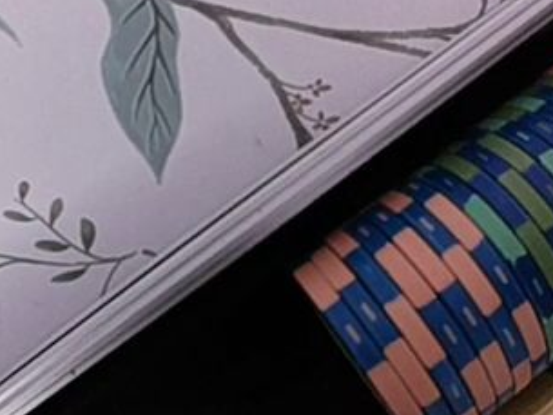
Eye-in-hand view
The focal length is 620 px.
Q: The spot at [488, 276] closer than the spot at [8, 107]? (Y/N)
A: Y
Q: Check if the spot at [376, 67] is closer to camera than the spot at [503, 374]. (Y/N)
A: N
Q: Straight-line distance, the spot at [428, 414] to the spot at [8, 107]? Answer in meters. Leave out the unit.
A: 0.09
Q: How much more distant from the viewpoint is the spot at [129, 149] than the spot at [428, 414]? Answer in meters. Leave out the unit.
A: 0.03
Q: I'd like the distance from the camera to the spot at [31, 276]. Answer in meters. Leave out the unit.
A: 0.11
